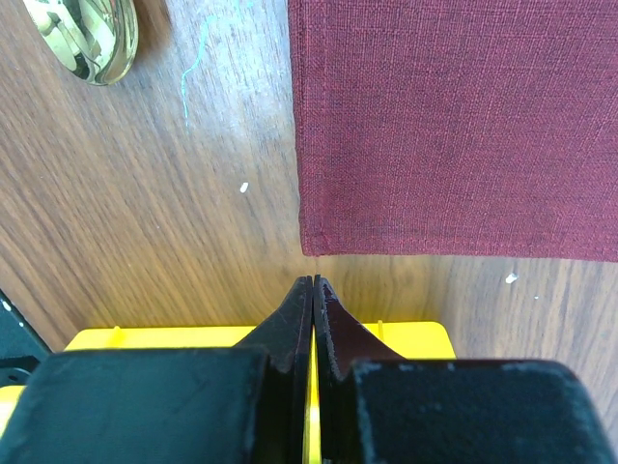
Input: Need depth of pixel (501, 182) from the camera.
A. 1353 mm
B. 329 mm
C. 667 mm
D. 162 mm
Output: D. 162 mm
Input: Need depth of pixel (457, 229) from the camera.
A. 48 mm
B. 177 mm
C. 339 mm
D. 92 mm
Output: B. 177 mm
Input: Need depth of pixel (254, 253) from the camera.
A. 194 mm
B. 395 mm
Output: A. 194 mm
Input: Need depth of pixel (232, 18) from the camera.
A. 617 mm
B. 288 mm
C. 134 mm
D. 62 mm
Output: C. 134 mm
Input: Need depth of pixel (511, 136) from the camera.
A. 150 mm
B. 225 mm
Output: A. 150 mm
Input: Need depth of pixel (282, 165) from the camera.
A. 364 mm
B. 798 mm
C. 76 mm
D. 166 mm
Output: D. 166 mm
